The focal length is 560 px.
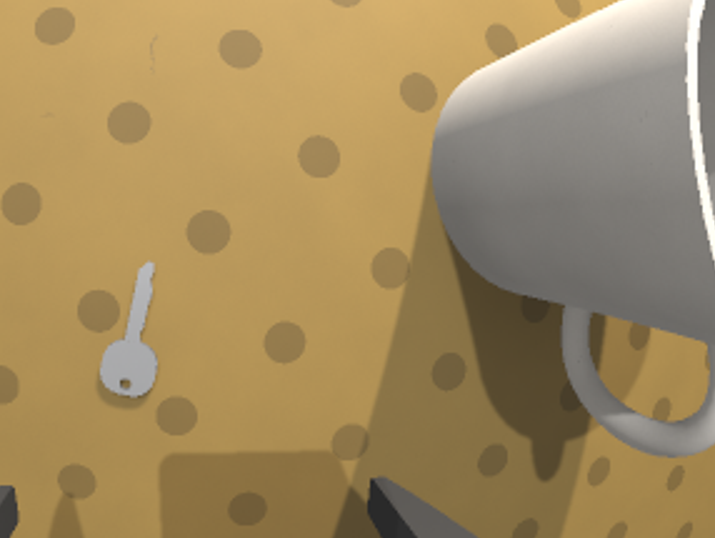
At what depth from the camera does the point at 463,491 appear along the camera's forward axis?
8.24 inches

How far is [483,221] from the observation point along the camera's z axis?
0.169 meters

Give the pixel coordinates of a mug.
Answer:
(628, 186)

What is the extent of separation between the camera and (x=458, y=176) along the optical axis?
0.577 ft

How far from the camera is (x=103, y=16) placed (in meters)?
0.159

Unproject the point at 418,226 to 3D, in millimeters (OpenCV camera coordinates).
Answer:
(22, -15, 195)

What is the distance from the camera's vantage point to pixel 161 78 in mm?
166

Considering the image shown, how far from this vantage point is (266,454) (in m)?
0.184

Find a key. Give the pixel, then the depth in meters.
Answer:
[131,349], 0.165 meters

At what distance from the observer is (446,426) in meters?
0.204

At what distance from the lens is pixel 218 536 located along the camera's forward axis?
0.181 metres
